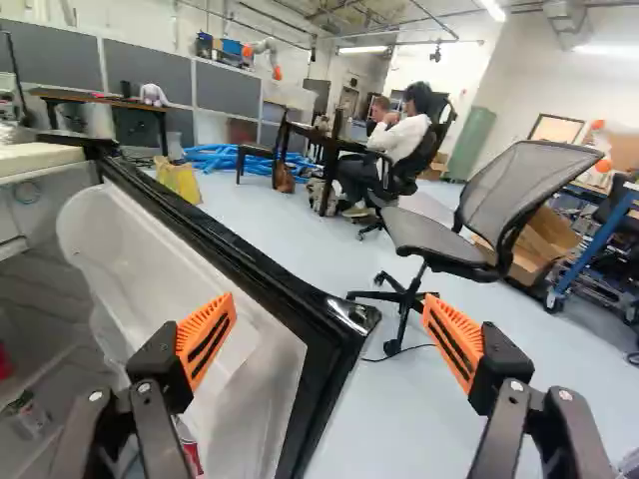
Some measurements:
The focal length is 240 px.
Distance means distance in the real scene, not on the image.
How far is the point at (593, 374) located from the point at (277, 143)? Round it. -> Around 135in.
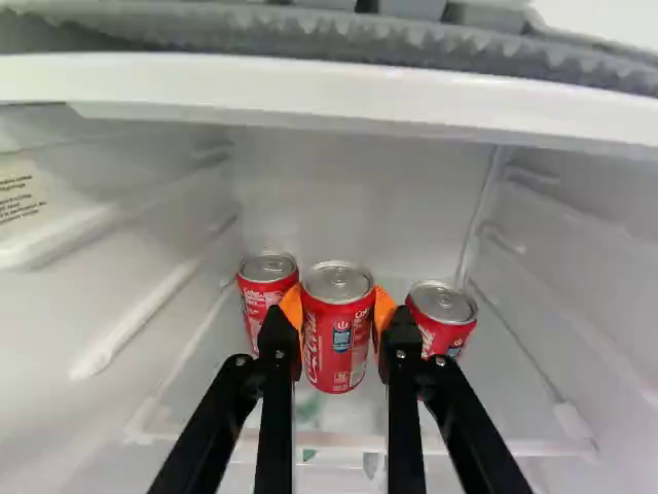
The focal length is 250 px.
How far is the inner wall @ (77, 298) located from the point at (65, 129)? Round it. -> Around 4in.
